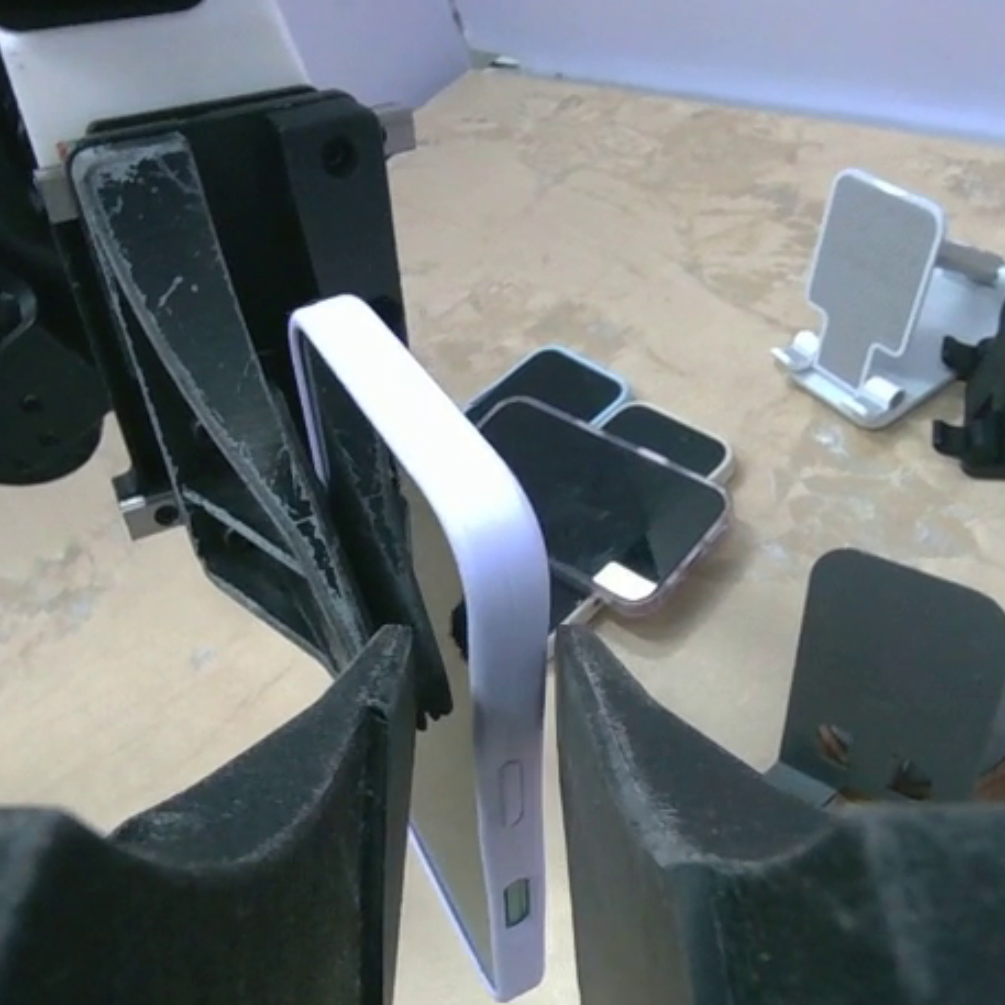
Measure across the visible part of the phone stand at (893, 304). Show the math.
Real size ≈ 9.7 cm
Opposite edges: (845, 414), (936, 207)
Apparent size = √((936 − 845)² + (414 − 207)²) = 226 px
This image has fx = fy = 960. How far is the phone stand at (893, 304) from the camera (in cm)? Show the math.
Distance from the camera = focal length × real size / apparent size = 960 × 9.7 / 226 = 41.2 cm
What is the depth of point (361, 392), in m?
0.14
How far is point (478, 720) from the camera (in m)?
0.14
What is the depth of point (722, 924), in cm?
4.8
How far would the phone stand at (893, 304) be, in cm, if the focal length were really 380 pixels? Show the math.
Distance from the camera = focal length × real size / apparent size = 380 × 9.7 / 226 = 16.3 cm
